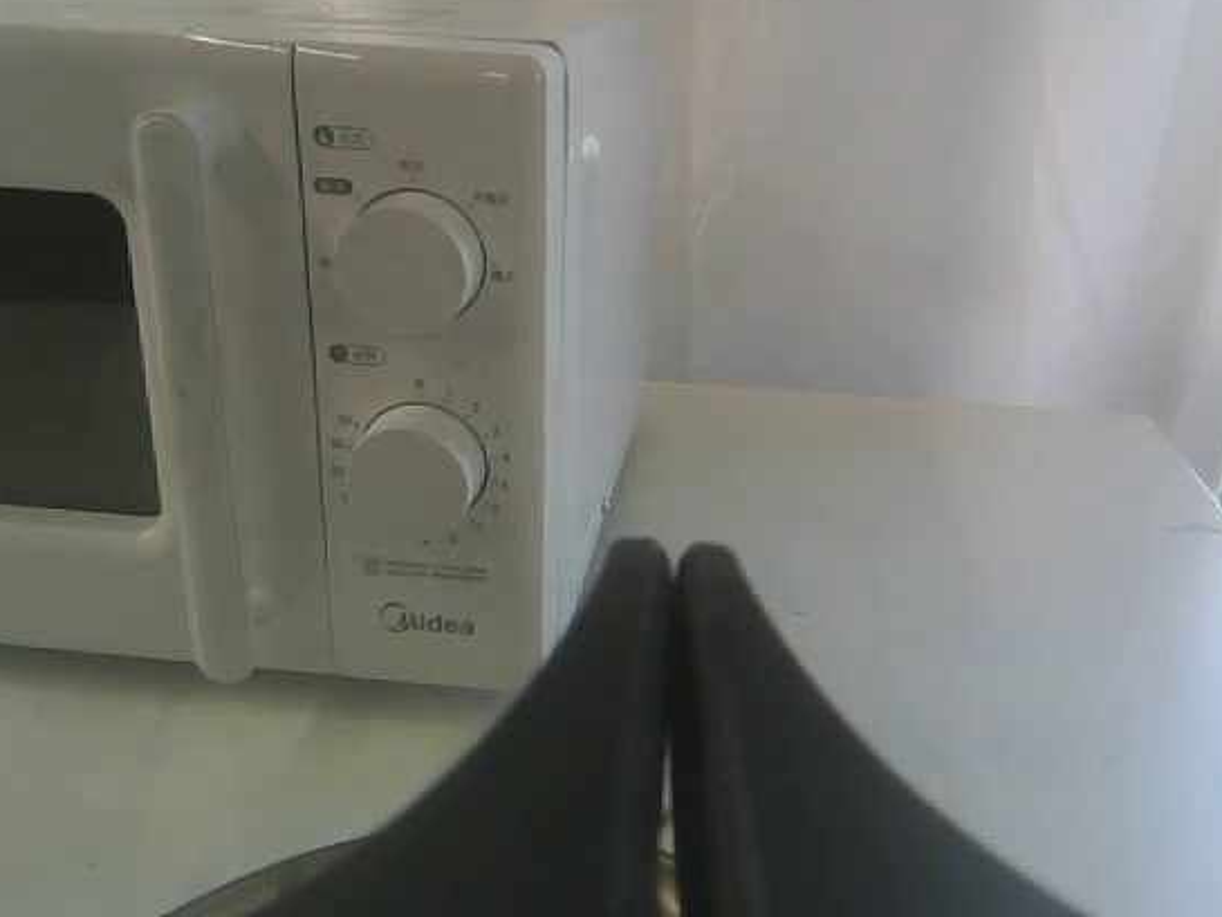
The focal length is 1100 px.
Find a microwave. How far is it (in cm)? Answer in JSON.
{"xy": [442, 357], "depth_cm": 31.8}
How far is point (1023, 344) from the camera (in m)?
0.637
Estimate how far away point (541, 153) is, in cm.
29.9
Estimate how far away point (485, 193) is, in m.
0.302
